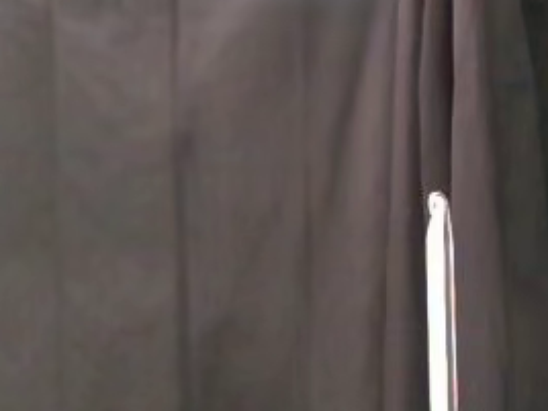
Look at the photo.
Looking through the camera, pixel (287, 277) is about 119 cm away.
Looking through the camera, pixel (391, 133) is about 113 cm away.
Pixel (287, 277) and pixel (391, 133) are 26 cm apart.
